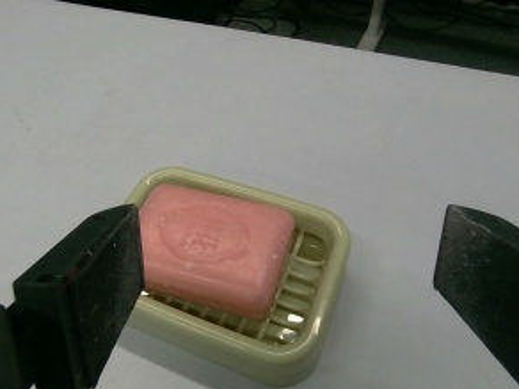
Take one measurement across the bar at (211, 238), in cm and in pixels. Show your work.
Actual size ≈ 5.5 cm
Opposite edges: (193, 301), (224, 195)
Apparent size = √((224 - 193)² + (301 - 195)²) = 110 px
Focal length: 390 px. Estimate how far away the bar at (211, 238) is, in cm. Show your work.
Distance = focal length × actual size / apparent size = 390 × 5.5 / 110 = 19.5 cm
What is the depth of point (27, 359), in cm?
6.7
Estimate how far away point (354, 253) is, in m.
0.224
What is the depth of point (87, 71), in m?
0.347
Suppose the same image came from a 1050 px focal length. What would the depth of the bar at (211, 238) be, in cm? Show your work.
Distance = focal length × actual size / apparent size = 1050 × 5.5 / 110 = 52.5 cm
